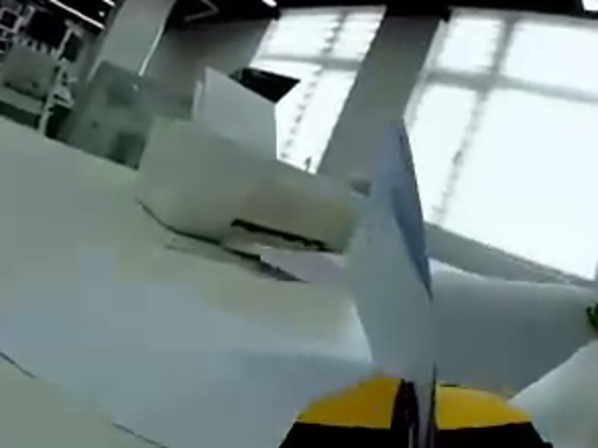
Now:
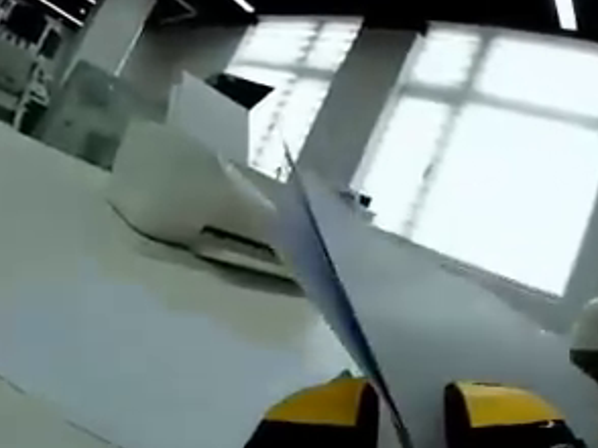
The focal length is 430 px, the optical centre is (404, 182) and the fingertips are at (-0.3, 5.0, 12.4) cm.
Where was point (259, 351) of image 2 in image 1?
[292, 342]
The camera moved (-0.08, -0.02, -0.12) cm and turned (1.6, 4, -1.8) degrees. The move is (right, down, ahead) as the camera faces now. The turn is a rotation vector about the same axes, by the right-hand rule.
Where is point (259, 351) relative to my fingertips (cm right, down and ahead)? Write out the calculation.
In image 1: (292, 342)
Lens distortion: too large to triangulate
Depth by eye ≈ 33.3 cm
Right of the camera ≈ -12.4 cm
Down from the camera ≈ 14.4 cm
From the fingertips = (right, down, depth) - fingertips = (-12.4, 14.4, 33.3) - (-0.3, 5.0, 12.4) = (-12.1, 9.4, 20.9) cm
If I closed now, would that point be between the fingertips? no
